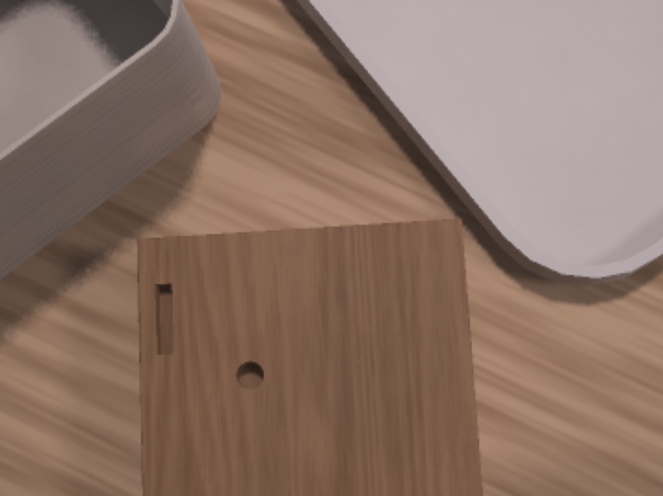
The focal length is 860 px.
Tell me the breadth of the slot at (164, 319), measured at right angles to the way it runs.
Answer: 0.2 in.
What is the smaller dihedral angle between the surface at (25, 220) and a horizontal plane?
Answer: 90 degrees.
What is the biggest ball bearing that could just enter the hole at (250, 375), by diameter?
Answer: 0.3 in.
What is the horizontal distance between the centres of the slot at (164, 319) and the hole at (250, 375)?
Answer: 1.2 in.
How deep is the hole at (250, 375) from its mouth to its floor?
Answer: 0.2 in.
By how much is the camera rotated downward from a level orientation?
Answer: 76 degrees.
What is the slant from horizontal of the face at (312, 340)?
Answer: 0 degrees.
